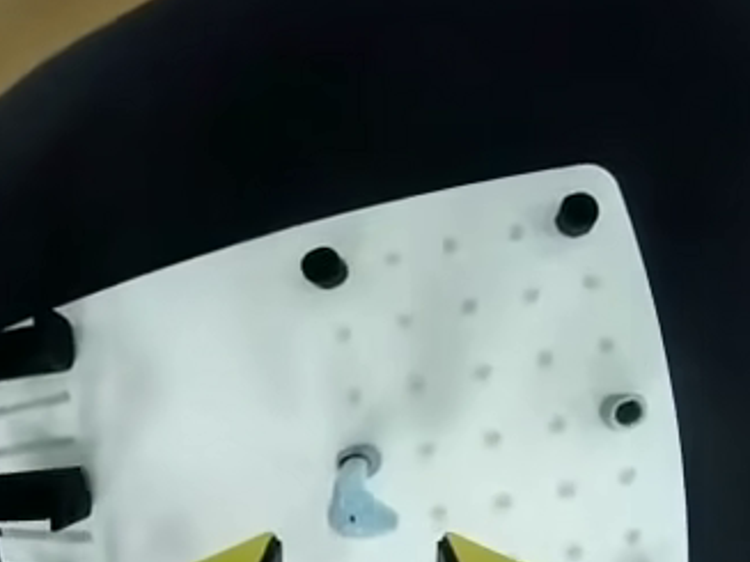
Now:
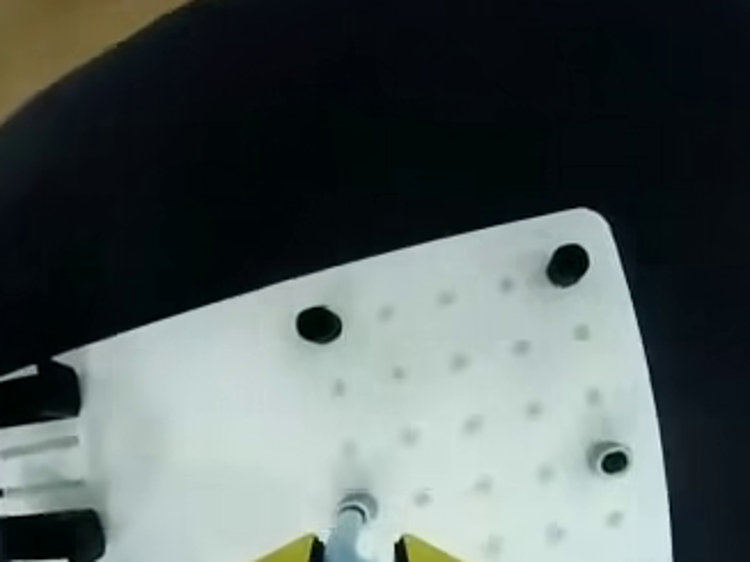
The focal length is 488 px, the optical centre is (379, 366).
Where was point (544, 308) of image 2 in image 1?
[554, 256]
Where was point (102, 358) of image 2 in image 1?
[99, 308]
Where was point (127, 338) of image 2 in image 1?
[127, 287]
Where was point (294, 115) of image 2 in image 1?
[305, 73]
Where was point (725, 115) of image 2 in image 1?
[729, 87]
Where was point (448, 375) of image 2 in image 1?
[456, 321]
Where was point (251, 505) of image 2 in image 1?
[247, 458]
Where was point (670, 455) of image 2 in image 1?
[683, 410]
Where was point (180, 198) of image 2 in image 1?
[186, 151]
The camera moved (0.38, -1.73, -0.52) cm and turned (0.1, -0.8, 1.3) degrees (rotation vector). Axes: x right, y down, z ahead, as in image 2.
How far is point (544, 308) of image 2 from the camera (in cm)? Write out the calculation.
Same point in image 1: (554, 256)
Lens distortion: too large to triangulate
Depth by eye ≈ 14.9 cm
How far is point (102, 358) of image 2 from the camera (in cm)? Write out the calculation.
Same point in image 1: (99, 308)
Lens distortion: too large to triangulate
Depth by eye ≈ 18.3 cm
